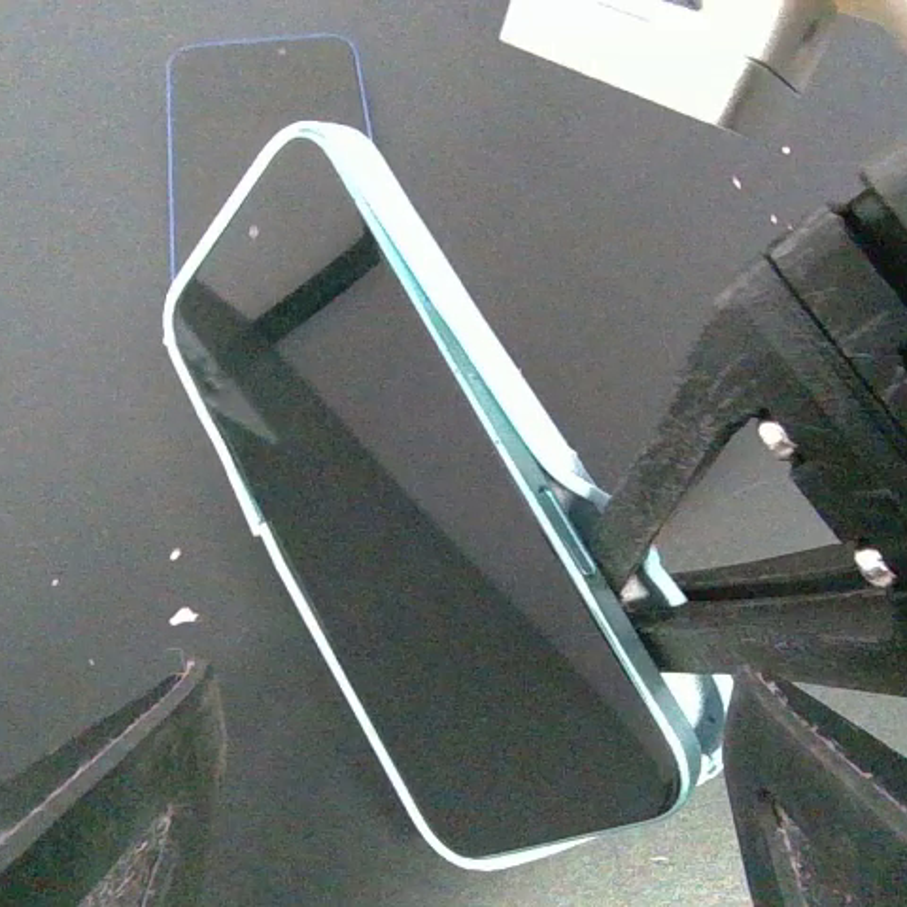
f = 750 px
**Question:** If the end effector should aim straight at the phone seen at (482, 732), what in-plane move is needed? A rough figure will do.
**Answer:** Correction is 1 mm right and 44 mm down.

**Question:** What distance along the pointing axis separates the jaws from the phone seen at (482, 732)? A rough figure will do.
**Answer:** 40 mm in the pointing direction.

